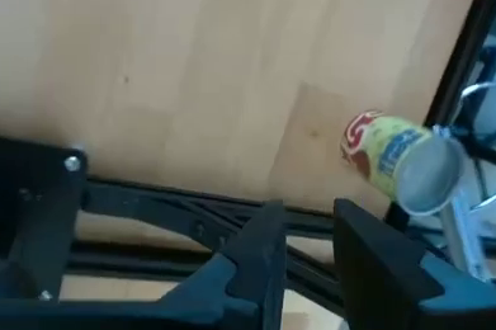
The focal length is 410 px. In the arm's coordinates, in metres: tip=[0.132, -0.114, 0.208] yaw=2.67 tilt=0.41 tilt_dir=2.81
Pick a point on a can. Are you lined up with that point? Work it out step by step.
Can: at (410, 160)
Spot straight below the gripper: (163, 94)
Error right in the picture ≈ 0.158 m
Error up in the picture ≈ -0.047 m
Picture right, in the arm's axes = (cos(yaw), sin(yaw)) = (cos(2.67), sin(2.67)) = (-0.891, 0.454)
Picture up, in the arm's axes = (-sin(yaw), cos(yaw)) = (-0.454, -0.891)
Move = error right × picture right + error up × picture up = 0.158 × (-0.891, 0.454) + (-0.047) × (-0.454, -0.891) = (-0.119, 0.114) m
Goal = tip + move = (0.132, -0.114) + (-0.119, 0.114) = (0.013, 0.000) m
Length of the move = √((-0.119)² + 0.114²) = 0.165 m
Lined up (within 0.02 m)? 0.165 ≥ 0.02, so no
